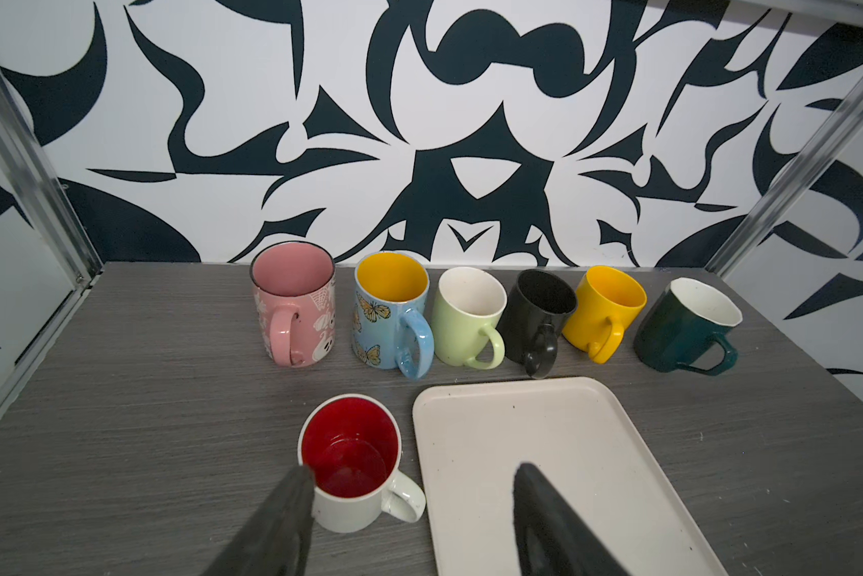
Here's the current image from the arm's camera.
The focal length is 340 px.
If the arm slides the black mug seen at (535, 336) to the right in the image, does that move it away from or toward the handle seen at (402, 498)? away from
If someone behind the camera can't find the black mug seen at (535, 336), should I say check to the right or left of the handle? right
Turning the photo 90 degrees so its right edge becomes the bottom, would the yellow mug seen at (596, 321) be above or below the gripper? below
To nudge the yellow mug seen at (596, 321) with the gripper, which way should the gripper head, left or right, from the camera's view? right
If a radar at the camera scanned the scene, which of the black mug seen at (535, 336) or the handle would give the shorter echo delay? the handle
